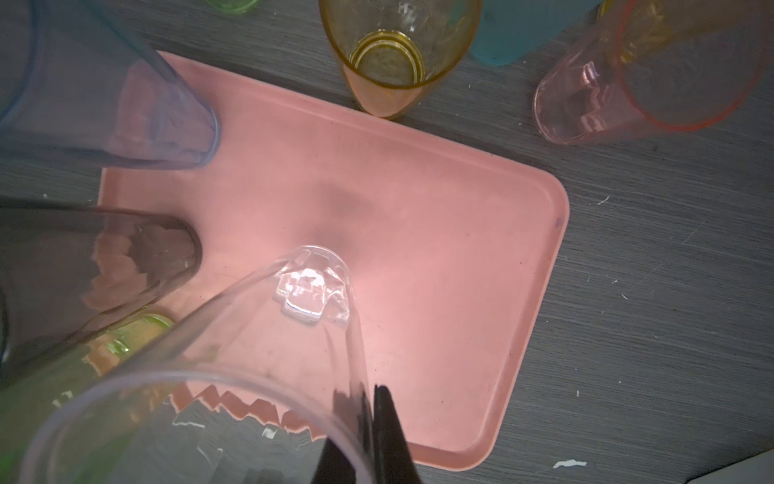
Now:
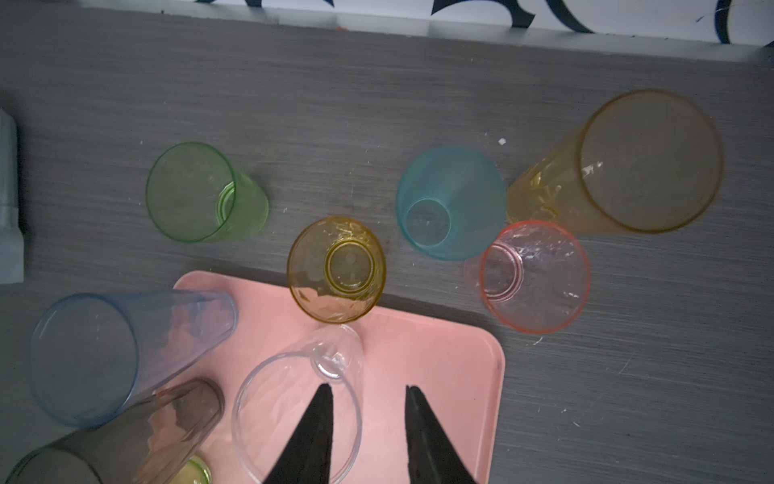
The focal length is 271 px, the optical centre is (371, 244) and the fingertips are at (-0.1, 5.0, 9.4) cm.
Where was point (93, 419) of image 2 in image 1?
out of view
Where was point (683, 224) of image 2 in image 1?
out of view
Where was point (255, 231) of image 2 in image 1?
[246, 7]
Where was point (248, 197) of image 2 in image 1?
out of view
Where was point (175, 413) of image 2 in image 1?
[131, 247]
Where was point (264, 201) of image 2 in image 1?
out of view
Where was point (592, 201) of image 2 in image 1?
out of view
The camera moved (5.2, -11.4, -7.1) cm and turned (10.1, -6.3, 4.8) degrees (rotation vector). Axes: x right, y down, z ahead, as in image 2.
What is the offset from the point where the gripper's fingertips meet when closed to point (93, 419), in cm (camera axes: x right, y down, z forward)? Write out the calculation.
In image 1: out of view, so can't triangulate
Depth ≈ 17.8 cm
Right of the camera ≈ -18.4 cm
Down from the camera ≈ 10.9 cm
From the fingertips = (right, down, depth) - fingertips = (-18.4, 10.9, 17.8) - (-0.1, 5.0, 9.4) = (-18.3, 5.9, 8.4) cm
Is that point where the fingertips would close? no
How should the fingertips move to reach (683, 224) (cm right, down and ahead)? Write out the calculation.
In image 1: out of view, so can't triangulate
Depth ≈ 16.3 cm
Right of the camera = (x - centre x) * depth / focal length = (683 - 371) * 16.3 / 271 = 18.8 cm
Down from the camera = (y - centre y) * depth / focal length = (224 - 244) * 16.3 / 271 = -1.2 cm
From the fingertips = (right, down, depth) - fingertips = (18.8, -1.2, 16.3) - (-0.1, 5.0, 9.4) = (18.9, -6.2, 6.9) cm
Is that point where the fingertips would close? no
